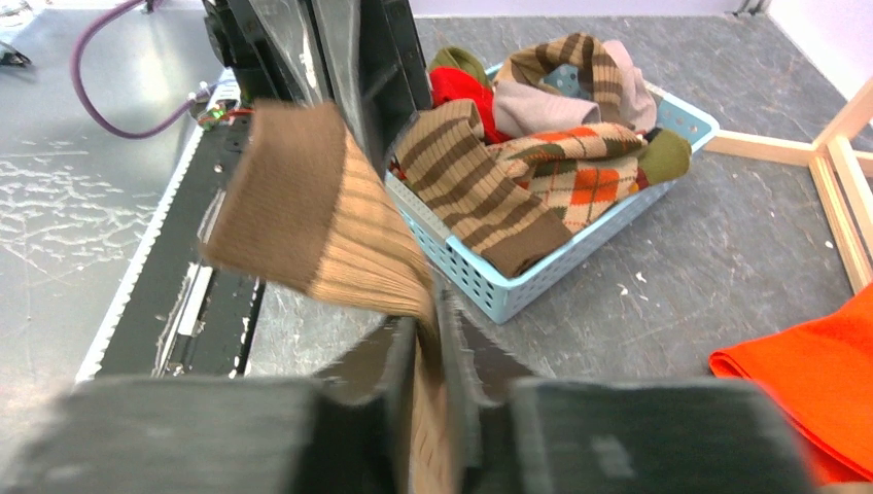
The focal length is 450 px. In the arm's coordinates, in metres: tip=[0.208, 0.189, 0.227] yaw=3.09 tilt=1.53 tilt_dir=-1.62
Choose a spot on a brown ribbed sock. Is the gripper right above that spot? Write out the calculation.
Brown ribbed sock: at (498, 218)
Where the gripper would land: (429, 298)
Error right in the image ≈ 0.055 m
Error up in the image ≈ 0.150 m
Image right, in the arm's axes = (cos(yaw), sin(yaw)) = (cos(3.09), sin(3.09)) = (-0.999, 0.052)
Image up, in the arm's axes = (-sin(yaw), cos(yaw)) = (-0.052, -0.999)
Move = error right × image right + error up × image up = 0.055 × (-0.999, 0.052) + 0.150 × (-0.052, -0.999) = (-0.063, -0.147) m
New position = tip + move = (0.208, 0.189) + (-0.063, -0.147) = (0.145, 0.042) m
Length of the move = √((-0.063)² + (-0.147)²) = 0.160 m
Lined up (within 0.02 m)? 0.160 ≥ 0.02, so no
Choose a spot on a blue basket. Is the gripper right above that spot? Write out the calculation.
Blue basket: at (501, 295)
Where the gripper would land: (429, 298)
Error right in the image ≈ 0.057 m
Error up in the image ≈ 0.096 m
Image right, in the arm's axes = (cos(yaw), sin(yaw)) = (cos(3.09), sin(3.09)) = (-0.999, 0.052)
Image up, in the arm's axes = (-sin(yaw), cos(yaw)) = (-0.052, -0.999)
Move = error right × image right + error up × image up = 0.057 × (-0.999, 0.052) + 0.096 × (-0.052, -0.999) = (-0.062, -0.093) m
New position = tip + move = (0.208, 0.189) + (-0.062, -0.093) = (0.146, 0.096) m
Length of the move = √((-0.062)² + (-0.093)²) = 0.112 m
Lined up (within 0.02 m)? 0.112 ≥ 0.02, so no
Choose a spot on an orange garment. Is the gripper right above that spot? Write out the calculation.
Orange garment: at (807, 362)
Where the gripper would land: (429, 298)
Error right in the image ≈ 0.296 m
Error up in the image ≈ 0.058 m, after correcting for the viewing angle (in raw pixels, the point is below the landing spot)
Image right, in the arm's axes = (cos(yaw), sin(yaw)) = (cos(3.09), sin(3.09)) = (-0.999, 0.052)
Image up, in the arm's axes = (-sin(yaw), cos(yaw)) = (-0.052, -0.999)
Move = error right × image right + error up × image up = 0.296 × (-0.999, 0.052) + 0.058 × (-0.052, -0.999) = (-0.299, -0.043) m
New position = tip + move = (0.208, 0.189) + (-0.299, -0.043) = (-0.091, 0.146) m
Length of the move = √((-0.299)² + (-0.043)²) = 0.302 m
Lined up (within 0.02 m)? 0.302 ≥ 0.02, so no
